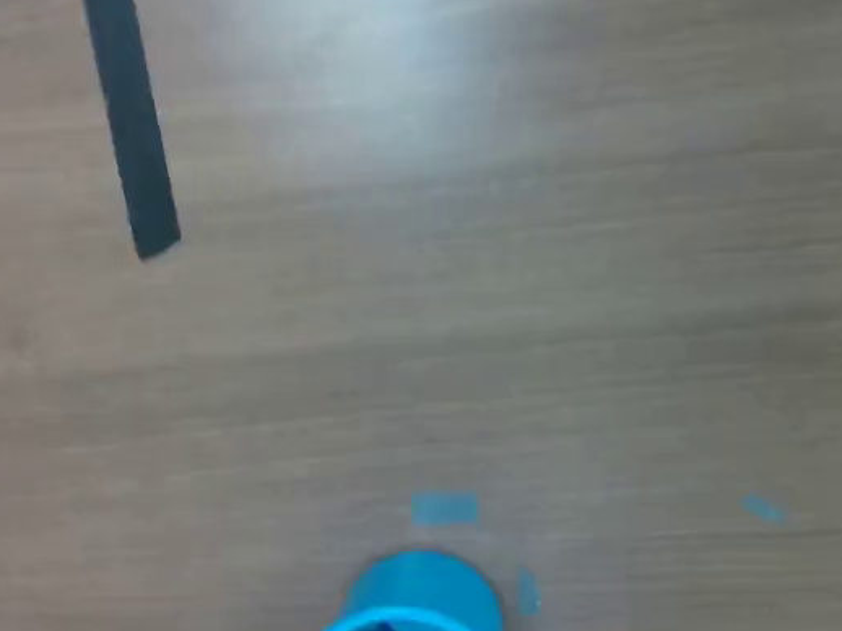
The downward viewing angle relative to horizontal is 74 degrees.
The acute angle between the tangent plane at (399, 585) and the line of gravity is 7 degrees.
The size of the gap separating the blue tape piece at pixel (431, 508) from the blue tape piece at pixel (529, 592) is 4 centimeters.
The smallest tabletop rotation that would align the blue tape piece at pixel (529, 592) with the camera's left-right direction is 88 degrees.
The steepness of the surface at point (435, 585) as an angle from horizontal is 83 degrees.
